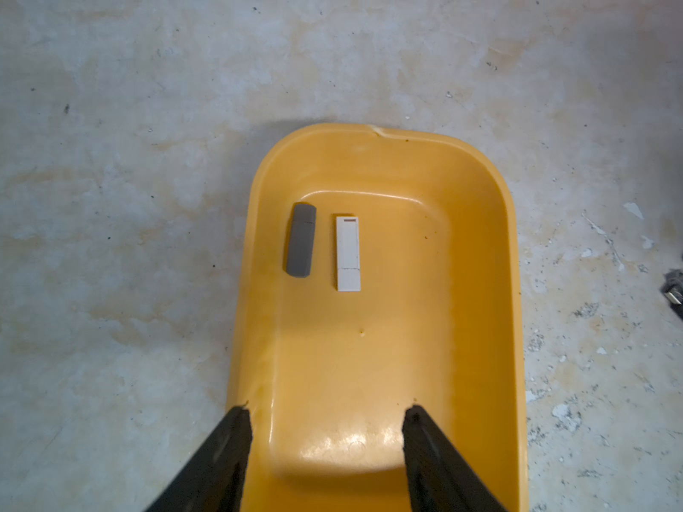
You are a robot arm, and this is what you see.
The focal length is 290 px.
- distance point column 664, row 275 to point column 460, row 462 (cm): 31.5
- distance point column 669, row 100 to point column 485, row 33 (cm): 18.9
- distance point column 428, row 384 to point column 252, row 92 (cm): 27.2
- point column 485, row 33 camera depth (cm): 28.5
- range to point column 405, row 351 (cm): 22.3
